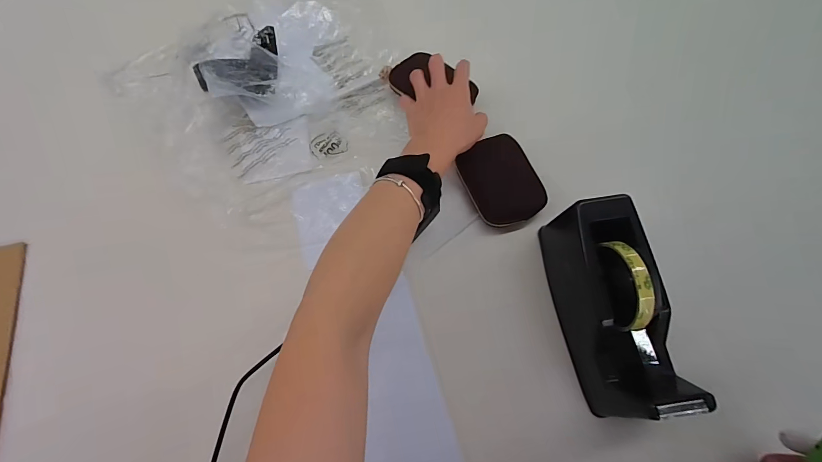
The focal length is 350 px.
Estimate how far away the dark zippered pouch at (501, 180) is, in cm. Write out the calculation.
Edges: (478, 141), (523, 221)
Real size ≈ 11.1 cm
Size in pixels = √((523 - 478)² + (221 - 141)²) = 92 px
Distance from the camera = focal length · real size / size in pixels = 350 · 11.1 / 92 = 42.2 cm
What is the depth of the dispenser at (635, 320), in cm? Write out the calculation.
Edges: (569, 206), (659, 420)
Real size ≈ 22.8 cm
Size in pixels = √((659 - 569)² + (420 - 206)²) = 232 px
Distance from the camera = focal length · real size / size in pixels = 350 · 22.8 / 232 = 34.4 cm
